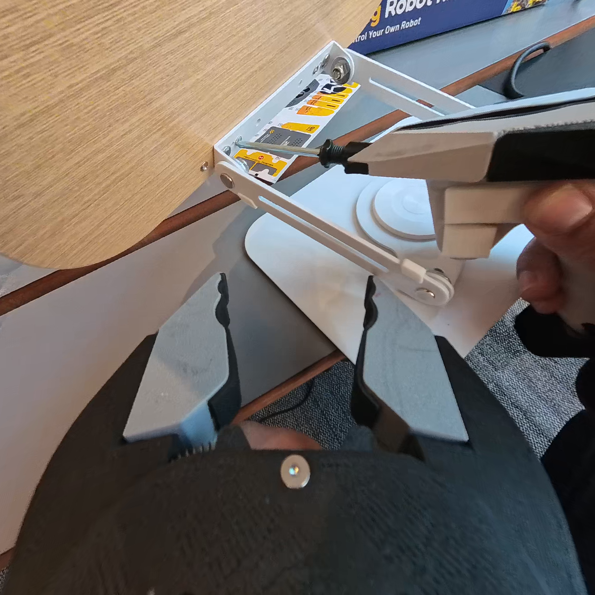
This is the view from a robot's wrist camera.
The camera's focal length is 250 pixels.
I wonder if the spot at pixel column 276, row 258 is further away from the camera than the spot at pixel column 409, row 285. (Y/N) Y.
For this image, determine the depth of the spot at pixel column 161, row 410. 6.5 centimeters.
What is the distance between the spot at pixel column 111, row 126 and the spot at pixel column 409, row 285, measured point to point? 14.5 centimeters.
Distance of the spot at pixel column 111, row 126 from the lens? 8.5 centimeters.
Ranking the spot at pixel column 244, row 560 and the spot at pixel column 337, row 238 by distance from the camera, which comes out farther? The spot at pixel column 337, row 238.
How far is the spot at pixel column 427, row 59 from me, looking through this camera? 29.6 centimeters.
